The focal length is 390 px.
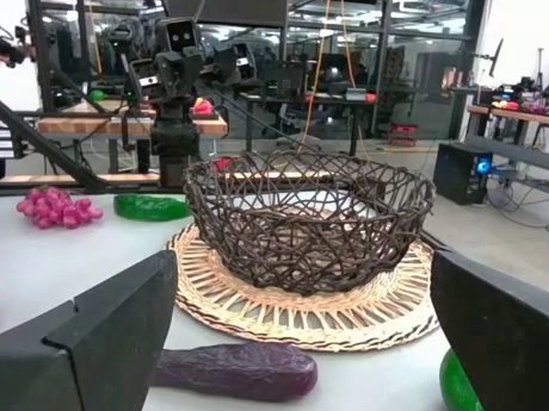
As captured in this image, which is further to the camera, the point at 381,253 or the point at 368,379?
the point at 381,253

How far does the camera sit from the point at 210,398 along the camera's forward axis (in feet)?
0.960

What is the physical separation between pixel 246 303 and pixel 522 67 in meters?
4.722

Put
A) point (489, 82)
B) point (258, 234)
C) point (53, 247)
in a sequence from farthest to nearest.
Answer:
point (489, 82) → point (53, 247) → point (258, 234)

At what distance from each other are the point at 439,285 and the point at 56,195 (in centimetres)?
61.0

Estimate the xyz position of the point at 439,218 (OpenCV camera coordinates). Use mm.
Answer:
(1291, 102, 3026)

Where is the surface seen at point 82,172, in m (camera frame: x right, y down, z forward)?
(-0.339, -0.059, 0.684)

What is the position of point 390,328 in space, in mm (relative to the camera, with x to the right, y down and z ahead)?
(114, 120, 379)

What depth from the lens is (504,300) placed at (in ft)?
0.250

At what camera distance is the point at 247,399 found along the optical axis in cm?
29.3

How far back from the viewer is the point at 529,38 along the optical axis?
398.5cm

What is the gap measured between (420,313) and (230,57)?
415mm

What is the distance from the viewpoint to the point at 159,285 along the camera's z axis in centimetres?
9.2

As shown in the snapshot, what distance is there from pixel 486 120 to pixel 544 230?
3.979 feet

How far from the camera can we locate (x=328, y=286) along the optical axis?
412mm

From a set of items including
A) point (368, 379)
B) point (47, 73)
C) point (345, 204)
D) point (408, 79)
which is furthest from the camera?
point (408, 79)

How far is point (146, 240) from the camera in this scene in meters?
0.553

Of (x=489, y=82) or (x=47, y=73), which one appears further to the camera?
(x=489, y=82)

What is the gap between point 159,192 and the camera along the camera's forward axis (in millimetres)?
727

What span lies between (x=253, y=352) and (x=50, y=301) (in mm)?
241

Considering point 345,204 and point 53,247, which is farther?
point 345,204

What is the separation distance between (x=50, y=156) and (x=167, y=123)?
206mm

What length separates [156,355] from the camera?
0.302ft
